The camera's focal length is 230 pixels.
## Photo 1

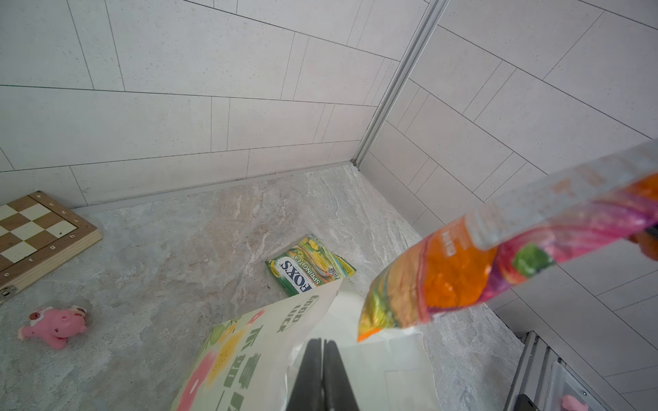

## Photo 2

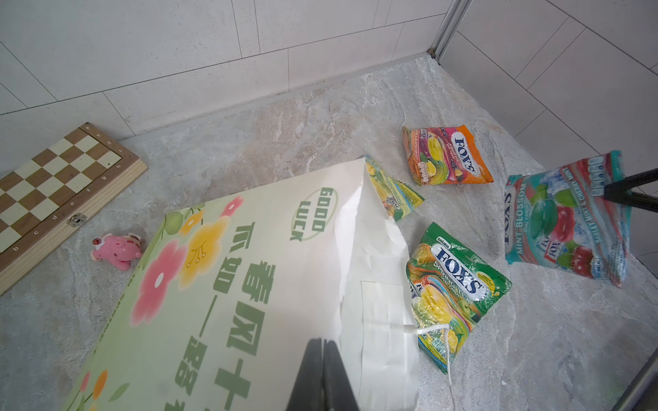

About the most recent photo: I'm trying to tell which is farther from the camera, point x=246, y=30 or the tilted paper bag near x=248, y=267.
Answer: point x=246, y=30
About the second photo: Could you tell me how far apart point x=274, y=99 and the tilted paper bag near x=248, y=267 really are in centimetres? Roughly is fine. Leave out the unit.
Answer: 45
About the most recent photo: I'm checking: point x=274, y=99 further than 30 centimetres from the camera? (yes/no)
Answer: yes
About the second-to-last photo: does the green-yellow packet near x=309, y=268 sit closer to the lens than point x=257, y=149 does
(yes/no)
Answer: yes
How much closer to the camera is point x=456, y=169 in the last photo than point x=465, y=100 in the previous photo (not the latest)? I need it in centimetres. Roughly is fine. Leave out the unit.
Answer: 19
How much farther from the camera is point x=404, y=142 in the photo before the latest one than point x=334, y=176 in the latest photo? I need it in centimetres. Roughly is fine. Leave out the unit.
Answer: 63
